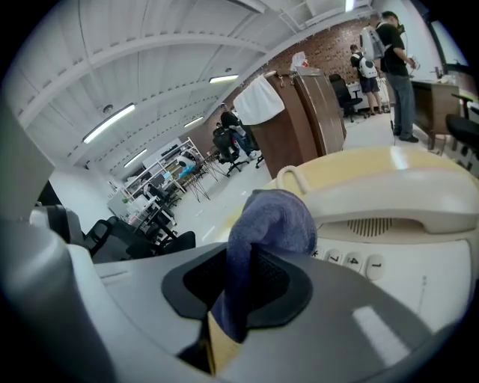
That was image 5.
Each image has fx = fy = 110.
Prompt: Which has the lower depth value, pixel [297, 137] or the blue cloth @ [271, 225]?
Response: The blue cloth @ [271, 225].

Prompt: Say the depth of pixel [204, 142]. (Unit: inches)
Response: 200.4 inches.

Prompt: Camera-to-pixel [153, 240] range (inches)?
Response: 58.2 inches.

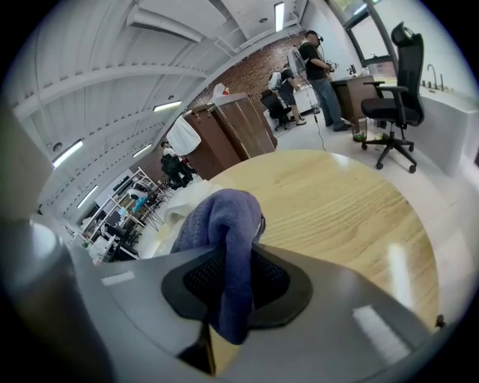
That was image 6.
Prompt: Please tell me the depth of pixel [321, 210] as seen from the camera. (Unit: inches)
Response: 4.6 inches.

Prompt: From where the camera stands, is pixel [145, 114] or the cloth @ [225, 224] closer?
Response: The cloth @ [225, 224].

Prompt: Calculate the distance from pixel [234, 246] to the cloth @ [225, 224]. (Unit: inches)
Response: 0.8 inches.

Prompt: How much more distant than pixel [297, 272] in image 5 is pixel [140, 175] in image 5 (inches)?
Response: 153.4 inches.

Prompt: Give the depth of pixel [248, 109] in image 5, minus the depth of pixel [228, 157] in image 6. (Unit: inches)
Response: -9.9 inches.

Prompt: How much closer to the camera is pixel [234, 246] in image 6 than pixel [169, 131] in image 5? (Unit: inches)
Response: 164.0 inches.

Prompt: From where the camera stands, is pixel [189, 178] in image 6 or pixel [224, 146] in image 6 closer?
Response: Pixel [224, 146] in image 6.

